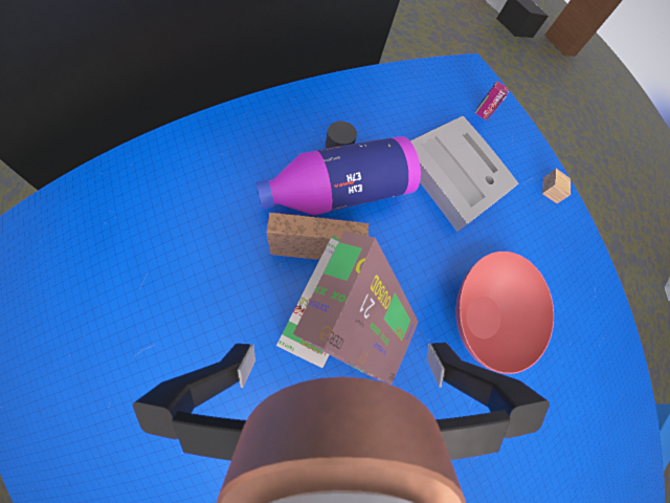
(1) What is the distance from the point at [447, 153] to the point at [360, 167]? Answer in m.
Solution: approx. 0.15 m
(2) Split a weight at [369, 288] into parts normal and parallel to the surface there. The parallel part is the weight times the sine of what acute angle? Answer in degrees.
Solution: approx. 57°
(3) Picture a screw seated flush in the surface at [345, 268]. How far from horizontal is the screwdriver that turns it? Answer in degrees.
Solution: approx. 57°
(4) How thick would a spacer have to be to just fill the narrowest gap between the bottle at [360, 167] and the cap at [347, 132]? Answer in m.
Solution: approx. 0.01 m
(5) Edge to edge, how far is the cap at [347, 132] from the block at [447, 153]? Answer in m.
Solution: approx. 0.06 m
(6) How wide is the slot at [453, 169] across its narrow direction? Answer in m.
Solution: approx. 0.03 m
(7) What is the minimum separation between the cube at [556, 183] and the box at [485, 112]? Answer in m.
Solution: approx. 0.13 m
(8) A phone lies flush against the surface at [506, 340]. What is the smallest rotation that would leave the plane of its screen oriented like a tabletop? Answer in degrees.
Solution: approx. 44°
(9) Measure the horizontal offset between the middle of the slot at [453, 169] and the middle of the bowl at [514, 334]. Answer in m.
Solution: approx. 0.19 m
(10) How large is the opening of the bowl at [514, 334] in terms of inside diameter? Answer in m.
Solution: approx. 0.13 m
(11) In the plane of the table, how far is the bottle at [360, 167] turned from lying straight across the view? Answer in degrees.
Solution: approx. 18°
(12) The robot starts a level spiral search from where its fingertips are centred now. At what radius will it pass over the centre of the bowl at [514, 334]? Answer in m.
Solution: approx. 0.21 m
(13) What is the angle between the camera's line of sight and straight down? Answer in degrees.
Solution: approx. 19°
